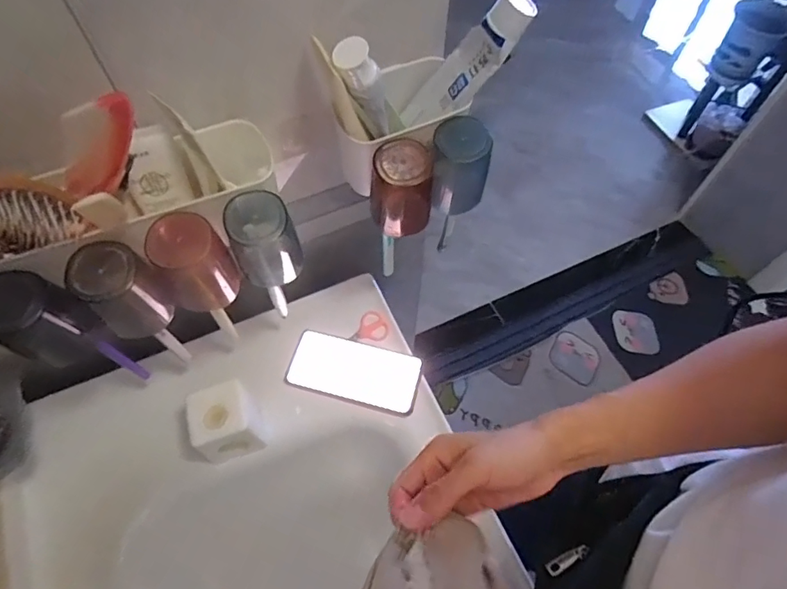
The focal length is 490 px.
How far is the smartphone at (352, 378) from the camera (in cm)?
62.4
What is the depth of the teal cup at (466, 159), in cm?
49.5
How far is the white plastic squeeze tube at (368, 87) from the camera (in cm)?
41.9
